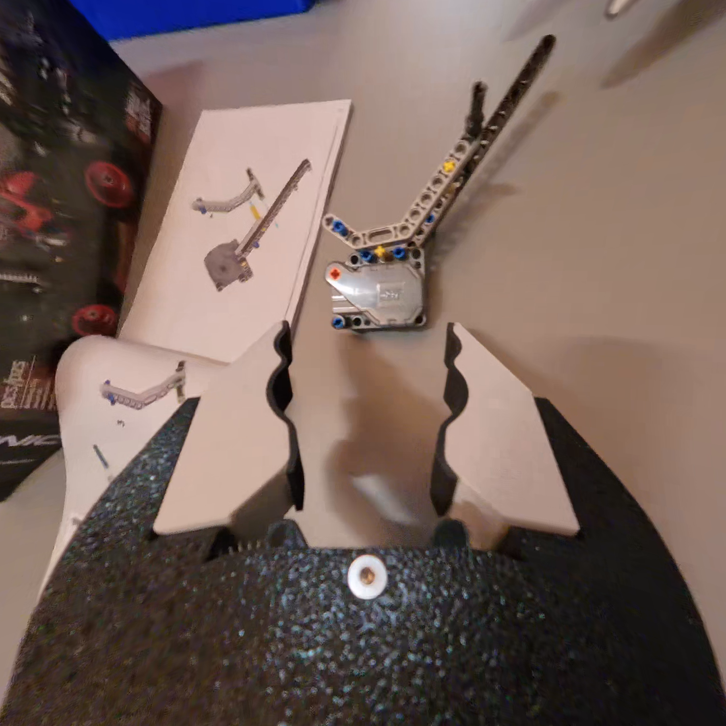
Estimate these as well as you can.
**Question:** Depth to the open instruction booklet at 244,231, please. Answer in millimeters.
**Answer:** 219

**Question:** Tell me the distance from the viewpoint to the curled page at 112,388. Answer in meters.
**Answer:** 0.176

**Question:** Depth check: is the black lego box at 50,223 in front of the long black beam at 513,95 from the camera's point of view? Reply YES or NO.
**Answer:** NO

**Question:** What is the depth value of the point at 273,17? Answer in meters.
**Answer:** 0.257

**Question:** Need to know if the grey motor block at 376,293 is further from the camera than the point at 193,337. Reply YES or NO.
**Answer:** NO

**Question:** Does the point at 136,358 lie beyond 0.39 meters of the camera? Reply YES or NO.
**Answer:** NO

